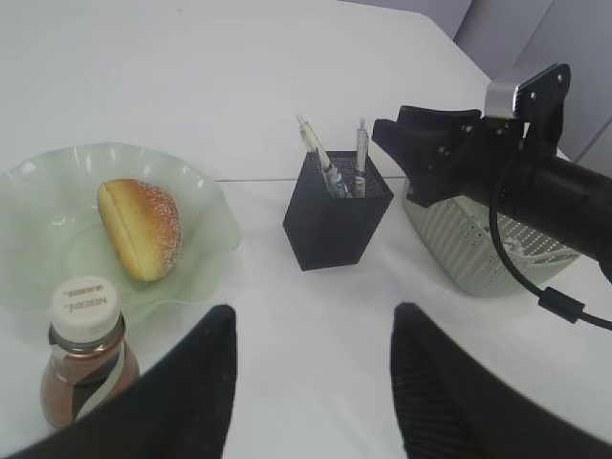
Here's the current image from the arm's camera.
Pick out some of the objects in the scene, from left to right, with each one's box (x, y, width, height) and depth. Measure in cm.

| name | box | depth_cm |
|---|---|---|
| green bowl | [0, 143, 241, 180] | 44.9 |
| brown bottle | [41, 276, 99, 152] | 25.0 |
| bread roll | [98, 179, 84, 102] | 42.2 |
| black pen holder | [283, 151, 110, 120] | 46.3 |
| pen | [296, 115, 56, 83] | 44.6 |
| pen | [355, 119, 14, 79] | 48.9 |
| gray basket | [404, 197, 175, 99] | 52.1 |

